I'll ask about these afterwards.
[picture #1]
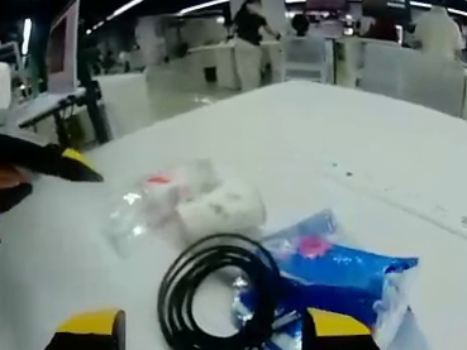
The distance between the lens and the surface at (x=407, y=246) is 24.9 cm.
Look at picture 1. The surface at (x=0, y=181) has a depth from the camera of 19.8 cm.
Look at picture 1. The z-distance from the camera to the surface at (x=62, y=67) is 55.6 cm.
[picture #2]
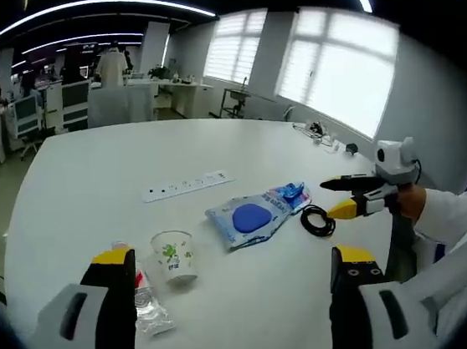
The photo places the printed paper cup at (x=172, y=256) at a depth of 24.1 cm.
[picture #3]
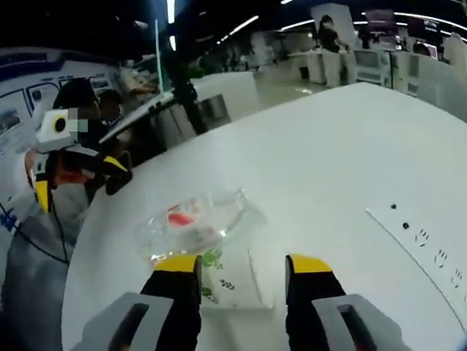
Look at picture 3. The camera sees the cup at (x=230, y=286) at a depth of 12.1 cm.
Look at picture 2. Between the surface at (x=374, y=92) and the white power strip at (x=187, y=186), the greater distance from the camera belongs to the surface at (x=374, y=92).
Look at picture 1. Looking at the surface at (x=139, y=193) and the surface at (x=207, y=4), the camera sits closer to the surface at (x=139, y=193).
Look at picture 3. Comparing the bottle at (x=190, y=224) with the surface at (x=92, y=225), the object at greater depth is the surface at (x=92, y=225).
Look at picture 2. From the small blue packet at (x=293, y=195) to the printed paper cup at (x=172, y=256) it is 39.7 cm.
